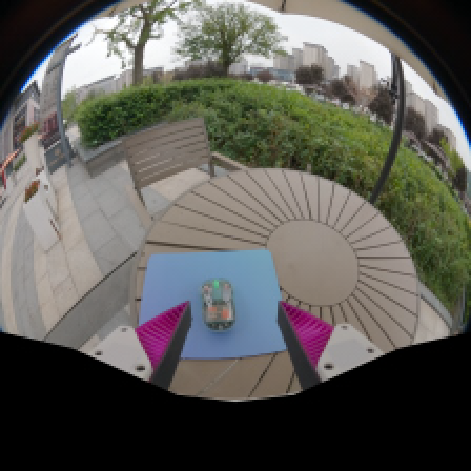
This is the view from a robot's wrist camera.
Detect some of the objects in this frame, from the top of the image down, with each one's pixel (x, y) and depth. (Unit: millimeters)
brown wooden chair: [158, 152]; 827 mm
blue mat: [171, 280]; 334 mm
transparent computer mouse: [217, 295]; 291 mm

